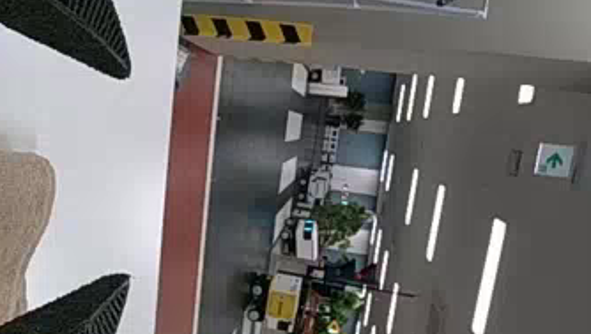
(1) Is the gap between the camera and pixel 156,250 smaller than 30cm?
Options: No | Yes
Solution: No
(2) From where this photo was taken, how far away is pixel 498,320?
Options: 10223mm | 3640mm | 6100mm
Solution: 3640mm
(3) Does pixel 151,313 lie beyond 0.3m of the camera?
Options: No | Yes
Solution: Yes
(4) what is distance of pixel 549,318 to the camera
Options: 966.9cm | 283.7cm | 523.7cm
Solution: 283.7cm
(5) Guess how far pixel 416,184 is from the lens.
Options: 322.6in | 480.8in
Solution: 322.6in
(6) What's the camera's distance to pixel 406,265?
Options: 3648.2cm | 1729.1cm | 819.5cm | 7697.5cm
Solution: 819.5cm
